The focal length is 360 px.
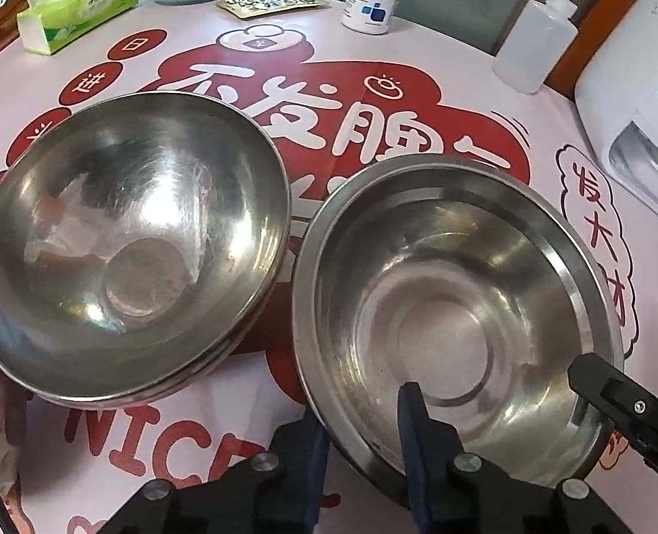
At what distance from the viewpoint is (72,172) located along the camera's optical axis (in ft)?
0.37

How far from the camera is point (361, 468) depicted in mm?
88

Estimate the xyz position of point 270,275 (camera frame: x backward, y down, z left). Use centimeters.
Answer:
(-9.8, 0.2, 1.6)

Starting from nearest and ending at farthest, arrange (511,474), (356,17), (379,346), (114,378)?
(114,378)
(511,474)
(379,346)
(356,17)

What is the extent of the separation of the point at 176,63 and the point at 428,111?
21.1 centimetres

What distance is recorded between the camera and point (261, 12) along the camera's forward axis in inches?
11.83

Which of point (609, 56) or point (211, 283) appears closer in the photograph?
point (211, 283)

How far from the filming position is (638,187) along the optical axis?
10.89 inches

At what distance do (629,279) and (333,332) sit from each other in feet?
0.85

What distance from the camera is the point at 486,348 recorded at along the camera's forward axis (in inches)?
6.45

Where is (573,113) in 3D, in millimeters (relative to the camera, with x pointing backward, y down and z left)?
(-339, -202, -295)

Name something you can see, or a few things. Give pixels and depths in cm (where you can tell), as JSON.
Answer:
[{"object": "flat-bottomed bowl", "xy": [455, 312], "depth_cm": 17.0}, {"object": "round table", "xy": [478, 57], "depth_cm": 34.5}, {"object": "tissue box", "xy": [77, 4]}]

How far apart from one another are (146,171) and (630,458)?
0.31 m

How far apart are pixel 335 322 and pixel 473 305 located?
0.250 ft

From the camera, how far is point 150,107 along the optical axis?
12.1 cm

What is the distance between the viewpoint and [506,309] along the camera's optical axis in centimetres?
16.9

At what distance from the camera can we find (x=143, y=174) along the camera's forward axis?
0.406 feet

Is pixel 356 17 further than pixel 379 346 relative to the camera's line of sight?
Yes
